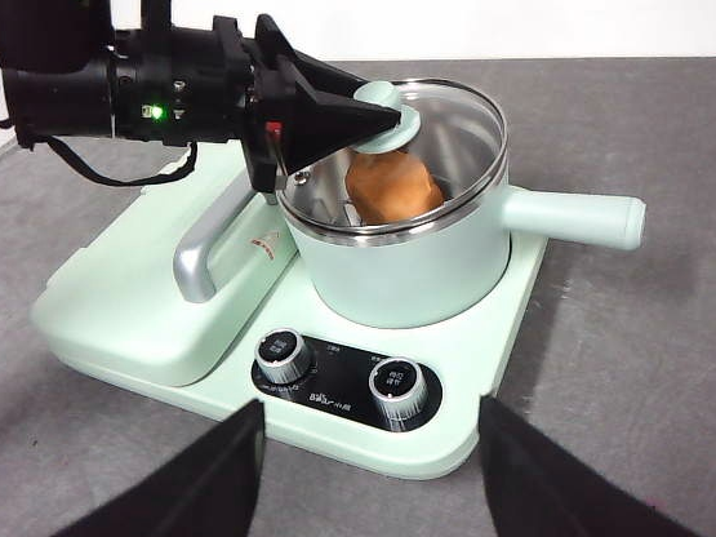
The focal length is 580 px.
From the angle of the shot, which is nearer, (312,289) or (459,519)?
(459,519)

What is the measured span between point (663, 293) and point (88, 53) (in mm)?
407

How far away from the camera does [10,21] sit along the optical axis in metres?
0.270

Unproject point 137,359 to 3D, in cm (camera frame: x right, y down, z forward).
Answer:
(-14.9, 6.1, 39.5)

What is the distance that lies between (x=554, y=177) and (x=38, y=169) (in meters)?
0.678

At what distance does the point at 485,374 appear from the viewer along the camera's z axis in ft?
1.166

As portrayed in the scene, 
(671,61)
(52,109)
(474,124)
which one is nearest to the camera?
(52,109)

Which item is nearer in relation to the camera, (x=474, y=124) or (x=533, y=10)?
(x=474, y=124)

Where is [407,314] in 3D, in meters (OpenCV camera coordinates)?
(0.032, 0.030, 0.383)

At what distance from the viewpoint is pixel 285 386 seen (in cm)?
38.0

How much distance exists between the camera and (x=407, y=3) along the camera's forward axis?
75.2 cm

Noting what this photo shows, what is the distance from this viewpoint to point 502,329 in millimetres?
377

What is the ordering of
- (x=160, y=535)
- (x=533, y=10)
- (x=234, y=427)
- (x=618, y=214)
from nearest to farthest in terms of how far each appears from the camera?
(x=160, y=535) < (x=234, y=427) < (x=618, y=214) < (x=533, y=10)

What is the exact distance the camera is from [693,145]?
545mm

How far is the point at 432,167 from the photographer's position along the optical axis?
435 millimetres

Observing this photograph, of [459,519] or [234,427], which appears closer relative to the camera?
[234,427]

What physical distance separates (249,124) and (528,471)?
10.58 inches

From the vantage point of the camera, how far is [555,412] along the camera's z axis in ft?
1.268

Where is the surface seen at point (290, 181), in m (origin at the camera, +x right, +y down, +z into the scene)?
(-0.045, -0.059, 0.393)

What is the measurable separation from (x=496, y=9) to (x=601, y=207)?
18.19 inches

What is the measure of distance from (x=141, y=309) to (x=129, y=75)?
0.180 metres

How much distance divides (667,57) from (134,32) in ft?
1.964

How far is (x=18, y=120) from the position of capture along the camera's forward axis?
0.968ft
